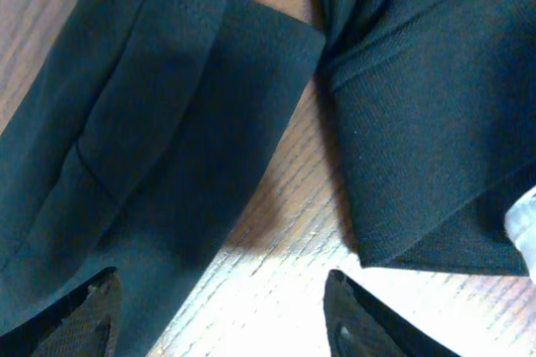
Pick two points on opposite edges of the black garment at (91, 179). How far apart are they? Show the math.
Actual span ≈ 9.6 cm
Edge pixels: (6, 128), (214, 254)
Span in pixels = √((214 - 6)² + (254 - 128)²) = 243 px
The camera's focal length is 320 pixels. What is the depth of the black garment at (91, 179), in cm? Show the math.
Depth = focal length × actual span / span in pixels = 320 × 9.6 / 243 = 12.6 cm
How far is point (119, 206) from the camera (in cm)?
12.3
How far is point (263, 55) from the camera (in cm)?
11.6
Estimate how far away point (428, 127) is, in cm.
10.5
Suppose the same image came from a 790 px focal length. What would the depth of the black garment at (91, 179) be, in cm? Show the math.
Depth = focal length × actual span / span in pixels = 790 × 9.6 / 243 = 31.2 cm
